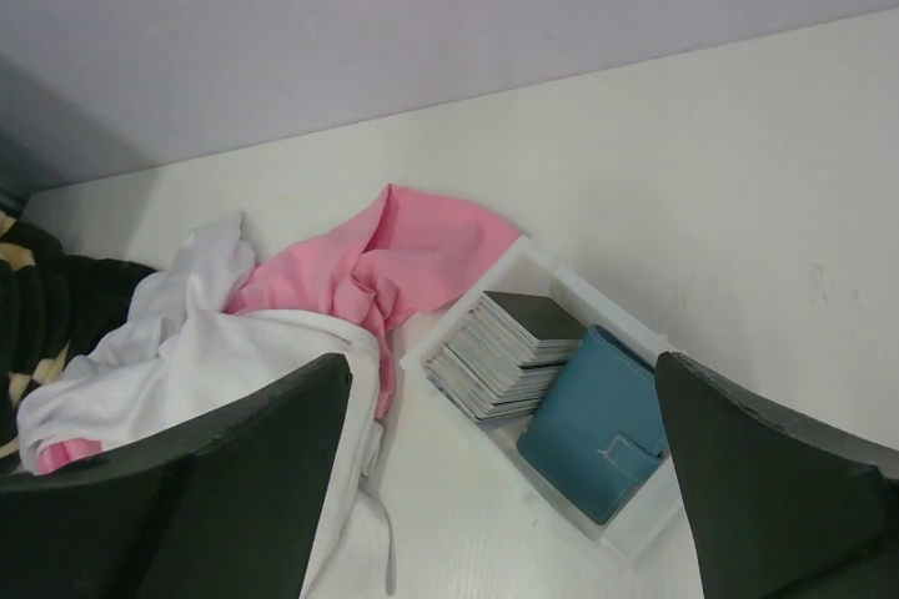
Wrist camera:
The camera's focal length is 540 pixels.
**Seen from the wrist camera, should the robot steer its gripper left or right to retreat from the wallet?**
left

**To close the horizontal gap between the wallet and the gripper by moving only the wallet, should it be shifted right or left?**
left

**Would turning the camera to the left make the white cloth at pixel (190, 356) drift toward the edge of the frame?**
no

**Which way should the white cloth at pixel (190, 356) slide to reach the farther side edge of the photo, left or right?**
right

